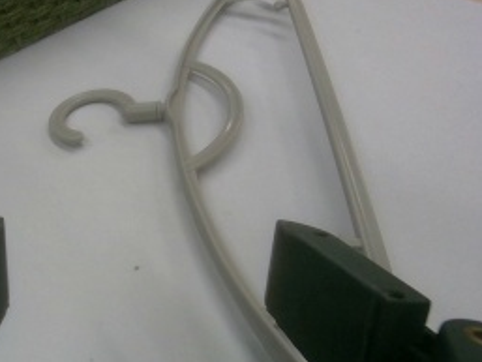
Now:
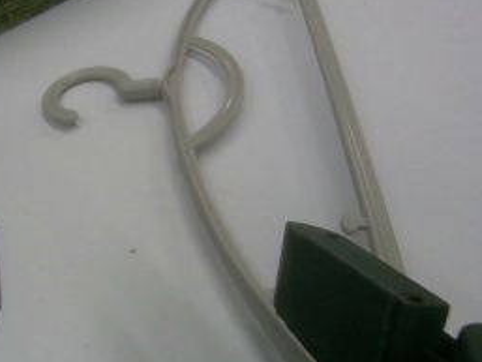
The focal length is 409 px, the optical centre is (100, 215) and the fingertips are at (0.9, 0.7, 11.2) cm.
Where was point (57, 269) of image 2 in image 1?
[61, 283]
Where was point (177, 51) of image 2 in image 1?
[179, 75]
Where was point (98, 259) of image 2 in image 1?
[102, 275]
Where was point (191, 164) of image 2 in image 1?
[193, 184]
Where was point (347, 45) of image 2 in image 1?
[342, 72]
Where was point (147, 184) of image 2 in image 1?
[150, 203]
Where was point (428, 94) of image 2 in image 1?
[419, 119]
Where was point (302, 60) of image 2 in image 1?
[299, 86]
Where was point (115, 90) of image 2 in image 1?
[119, 112]
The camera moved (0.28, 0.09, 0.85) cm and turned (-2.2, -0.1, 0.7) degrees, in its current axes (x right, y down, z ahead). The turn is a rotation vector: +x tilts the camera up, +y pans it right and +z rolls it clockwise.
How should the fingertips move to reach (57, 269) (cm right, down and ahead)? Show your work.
In image 1: (61, 283)
Lens distortion: small
Without the rotation = (61, 283) rotated by (2.2, 0.1, -0.7) degrees = (63, 267)
Shift in x = 63 − 57 = 6 px, too small to triangulate
Estimated depth ≈ 21.0 cm
Right of the camera = (x − centre x) × depth ÷ focal length = (57 − 100) × 21.0 ÷ 409 = -2.2 cm
Down from the camera = (y − centre y) × depth ÷ focal length = (269 − 215) × 21.0 ÷ 409 = 2.8 cm
From the fingertips = (right, down, depth) − fingertips = (-2.2, 2.8, 21.0) − (0.9, 0.7, 11.2) = (-3.1, 2.1, 9.8) cm
Between the fingers? no
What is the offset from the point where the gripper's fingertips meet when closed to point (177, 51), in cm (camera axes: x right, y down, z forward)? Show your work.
In image 1: (179, 75)
Lens distortion: small
Without the rotation = (179, 75) rotated by (2.2, 0.1, -0.7) degrees = (179, 56)
Shift in y = 56 − 51 = 5 px, too small to triangulate
Estimated depth ≈ 30.0 cm
Right of the camera = (x − centre x) × depth ÷ focal length = (177 − 100) × 30.0 ÷ 409 = 5.6 cm
Down from the camera = (y − centre y) × depth ÷ focal length = (51 − 215) × 30.0 ÷ 409 = -12.0 cm
From the fingertips = (right, down, depth) − fingertips = (5.6, -12.0, 30.0) − (0.9, 0.7, 11.2) = (4.7, -12.7, 18.8) cm
Between the fingers? no
